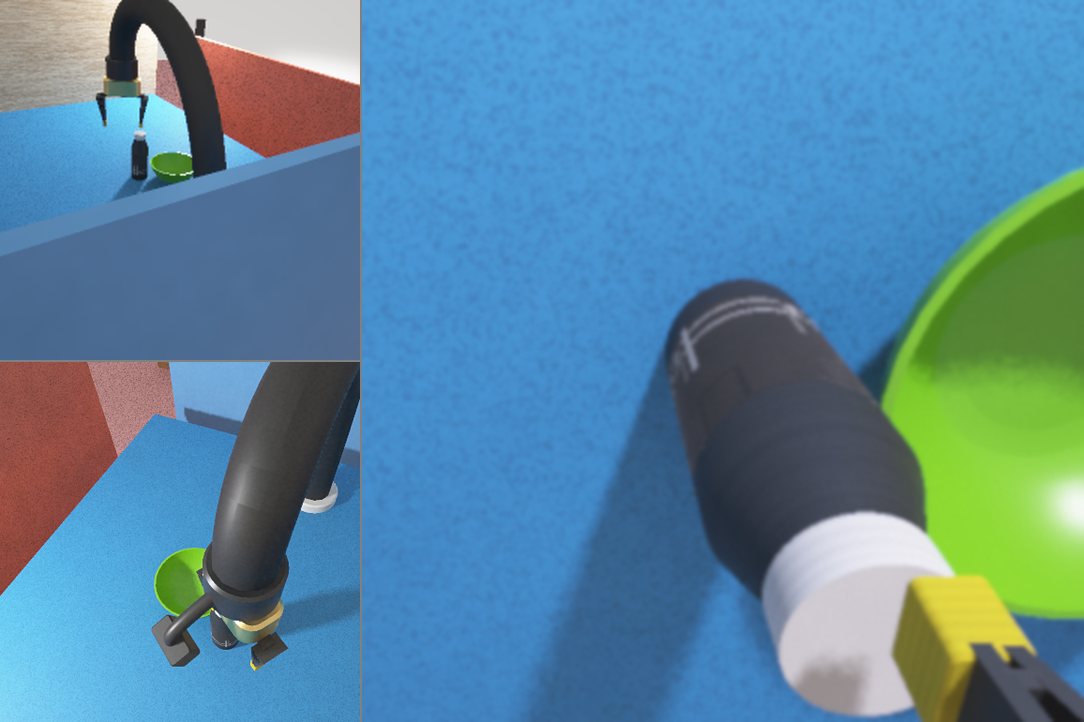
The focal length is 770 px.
The image puts the spot at <950, 428> at a depth of 0.25 meters.
The image puts the bottle located at <801, 490> at a depth of 0.13 meters.
The image puts the spot at <731, 227> at a depth of 0.22 meters.
The image puts the spot at <410, 535> at a depth of 0.24 meters.
The image puts the spot at <1026, 102> at a depth of 0.22 meters.
The image puts the spot at <771, 367> at a depth of 0.16 meters.
